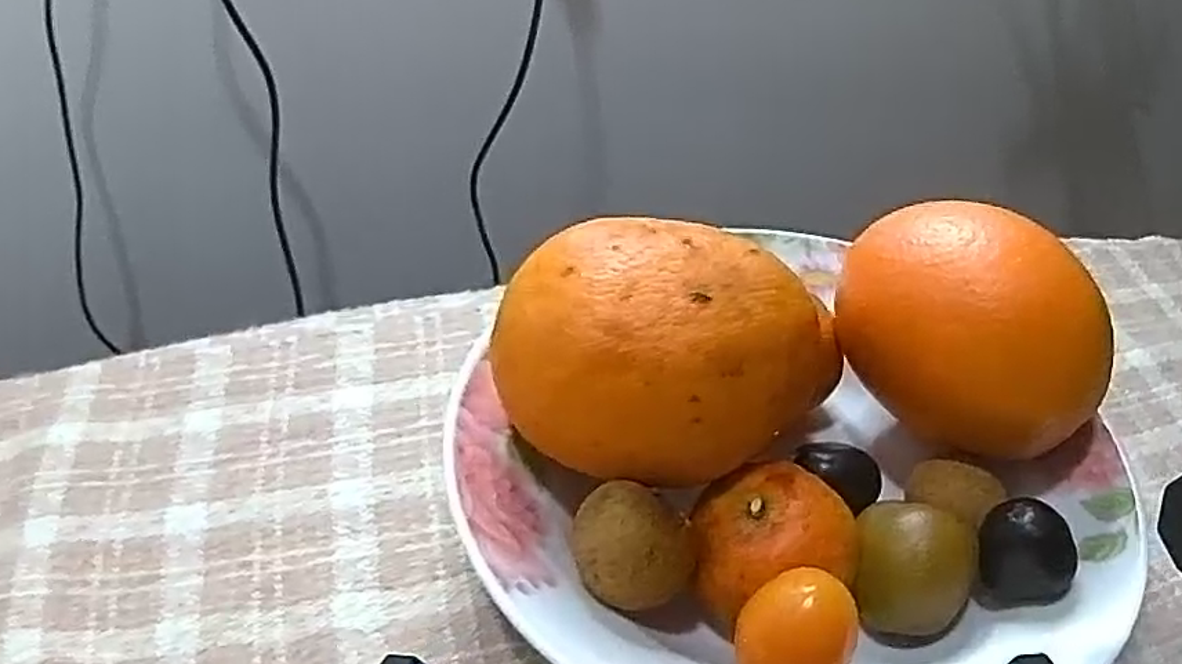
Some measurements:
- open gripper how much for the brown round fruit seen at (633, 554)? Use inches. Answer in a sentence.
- I'd estimate 1.1 in.
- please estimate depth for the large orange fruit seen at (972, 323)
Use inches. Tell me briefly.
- About 7.4 in.
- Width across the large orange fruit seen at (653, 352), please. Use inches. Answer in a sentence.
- That'd be about 2.8 in.
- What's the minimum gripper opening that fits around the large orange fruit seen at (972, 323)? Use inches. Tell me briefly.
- roughly 2.9 in
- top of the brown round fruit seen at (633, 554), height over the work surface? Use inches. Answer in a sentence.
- It reaches 1.7 in.
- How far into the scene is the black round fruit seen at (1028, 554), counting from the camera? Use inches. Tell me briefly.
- 7.2 in.
